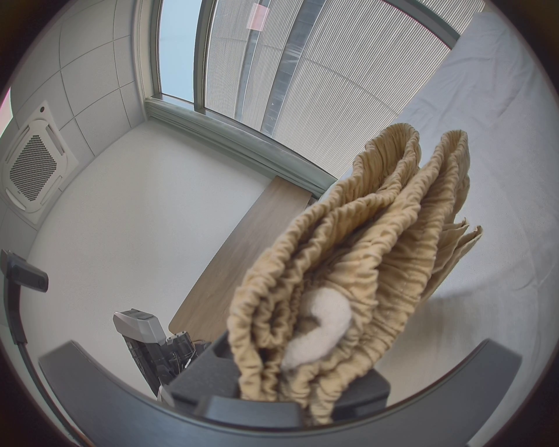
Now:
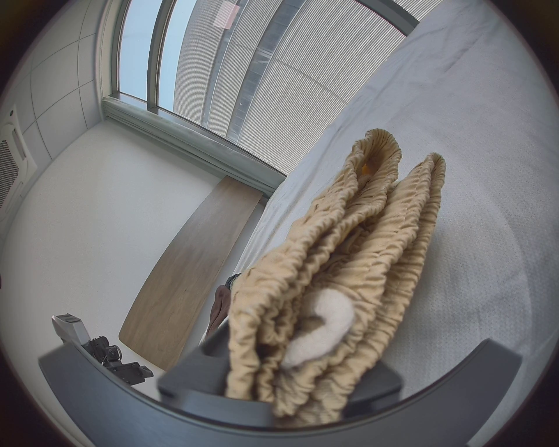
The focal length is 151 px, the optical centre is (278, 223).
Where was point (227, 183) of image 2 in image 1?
[278, 183]
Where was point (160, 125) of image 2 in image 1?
[209, 125]
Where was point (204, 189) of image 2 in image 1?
[257, 189]
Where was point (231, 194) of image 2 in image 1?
[282, 193]
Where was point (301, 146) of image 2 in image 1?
[353, 150]
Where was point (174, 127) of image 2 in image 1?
[226, 128]
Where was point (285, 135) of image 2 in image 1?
[338, 139]
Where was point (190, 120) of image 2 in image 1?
[240, 121]
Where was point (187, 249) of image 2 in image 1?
[243, 245]
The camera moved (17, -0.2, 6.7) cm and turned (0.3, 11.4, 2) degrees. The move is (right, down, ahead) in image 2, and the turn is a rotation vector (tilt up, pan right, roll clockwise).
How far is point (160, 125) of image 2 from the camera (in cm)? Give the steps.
In image 1: (209, 125)
Lens distortion: too large to triangulate
Depth by eye ≈ 98.1 cm
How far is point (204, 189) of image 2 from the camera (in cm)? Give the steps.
In image 1: (257, 189)
Lens distortion: too large to triangulate
Depth by eye ≈ 122.3 cm
